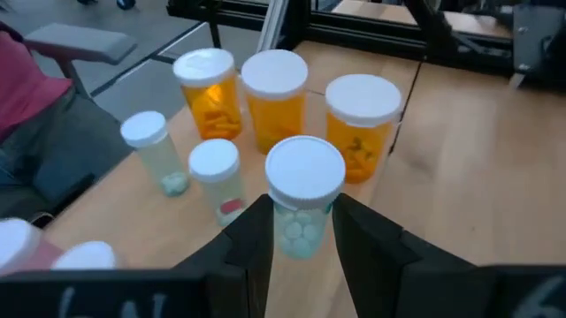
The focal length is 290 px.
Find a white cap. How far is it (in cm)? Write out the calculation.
Location: (305, 166)
Edges: (266, 173), (344, 173)
Span in the image = 344 - 266 = 78 px
True span ≈ 2.5 cm
Distance from the camera = focal length × true span / span in the image = 290 × 2.5 / 78 = 9.3 cm
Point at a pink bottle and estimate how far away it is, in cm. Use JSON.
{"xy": [28, 253], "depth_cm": 12.6}
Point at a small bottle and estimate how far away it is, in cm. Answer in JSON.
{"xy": [146, 136], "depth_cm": 16.9}
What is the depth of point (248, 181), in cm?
22.0
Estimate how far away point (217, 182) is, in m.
0.15
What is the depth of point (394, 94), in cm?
17.3
